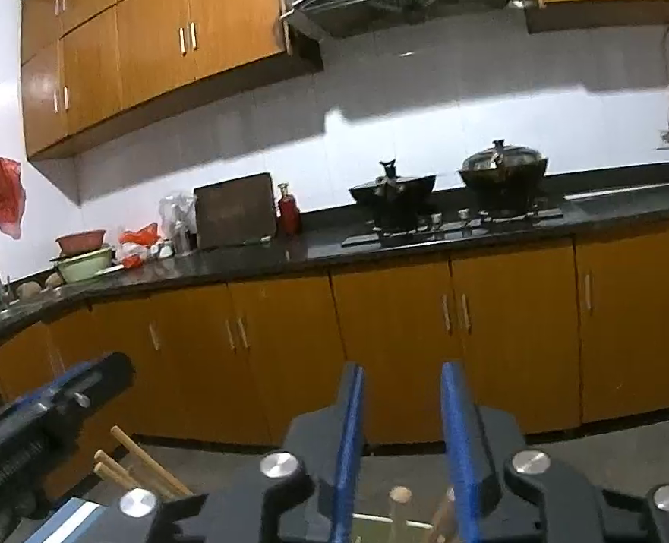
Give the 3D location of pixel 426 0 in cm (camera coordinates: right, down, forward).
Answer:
(30.6, -99.3, 147.8)

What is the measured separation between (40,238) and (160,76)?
1171mm

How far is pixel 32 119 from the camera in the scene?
2.020 meters

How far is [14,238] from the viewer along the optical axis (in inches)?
79.27

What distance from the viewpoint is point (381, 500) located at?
53.45 inches

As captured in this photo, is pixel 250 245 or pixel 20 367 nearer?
pixel 20 367

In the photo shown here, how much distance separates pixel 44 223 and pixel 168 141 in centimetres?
86.3

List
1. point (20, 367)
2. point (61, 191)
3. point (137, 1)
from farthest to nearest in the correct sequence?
point (61, 191)
point (137, 1)
point (20, 367)

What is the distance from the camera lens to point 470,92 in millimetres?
1739

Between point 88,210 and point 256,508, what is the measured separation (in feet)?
9.307

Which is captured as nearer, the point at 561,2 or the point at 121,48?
the point at 561,2

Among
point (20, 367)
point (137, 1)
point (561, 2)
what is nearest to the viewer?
point (561, 2)

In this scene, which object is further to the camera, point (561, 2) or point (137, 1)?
point (137, 1)

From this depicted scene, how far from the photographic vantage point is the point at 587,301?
49.62 inches

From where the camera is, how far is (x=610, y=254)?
120.7 cm

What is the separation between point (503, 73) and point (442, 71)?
0.834 feet

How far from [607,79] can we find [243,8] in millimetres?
1480

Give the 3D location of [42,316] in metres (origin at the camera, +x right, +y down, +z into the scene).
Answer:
(-1.188, 0.182, 1.613)

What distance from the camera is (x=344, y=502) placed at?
77mm

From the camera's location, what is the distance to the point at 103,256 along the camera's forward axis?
225.4 centimetres

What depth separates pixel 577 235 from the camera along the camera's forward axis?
4.029ft

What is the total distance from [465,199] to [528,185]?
15.38 inches

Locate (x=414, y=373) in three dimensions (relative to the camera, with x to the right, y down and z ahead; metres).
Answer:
(0.255, 0.332, 1.480)
